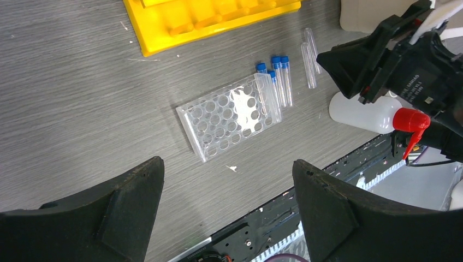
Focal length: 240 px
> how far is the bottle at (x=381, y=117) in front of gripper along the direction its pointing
I'd say 16.3 centimetres.
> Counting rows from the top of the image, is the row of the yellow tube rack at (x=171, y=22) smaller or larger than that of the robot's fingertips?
The row number is smaller for the yellow tube rack at (x=171, y=22).
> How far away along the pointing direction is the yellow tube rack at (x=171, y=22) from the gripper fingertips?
Close to 18.8 centimetres.
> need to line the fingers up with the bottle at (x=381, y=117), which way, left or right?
Easy: right.
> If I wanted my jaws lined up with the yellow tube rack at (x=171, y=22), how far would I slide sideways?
Roughly 6.6 centimetres to the left for the yellow tube rack at (x=171, y=22).
